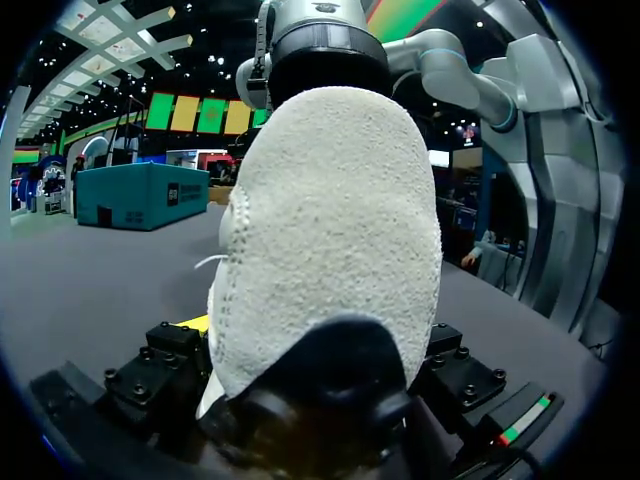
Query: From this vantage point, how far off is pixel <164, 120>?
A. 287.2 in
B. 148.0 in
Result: B.
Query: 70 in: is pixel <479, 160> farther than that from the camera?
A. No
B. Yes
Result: B.
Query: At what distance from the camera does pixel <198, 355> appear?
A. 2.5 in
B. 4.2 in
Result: A.
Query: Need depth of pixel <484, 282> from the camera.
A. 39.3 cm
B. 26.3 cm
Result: B.
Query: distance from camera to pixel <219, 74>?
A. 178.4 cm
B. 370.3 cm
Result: B.
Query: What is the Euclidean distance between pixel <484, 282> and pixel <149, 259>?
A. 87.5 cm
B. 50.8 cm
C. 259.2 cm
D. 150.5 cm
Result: B.
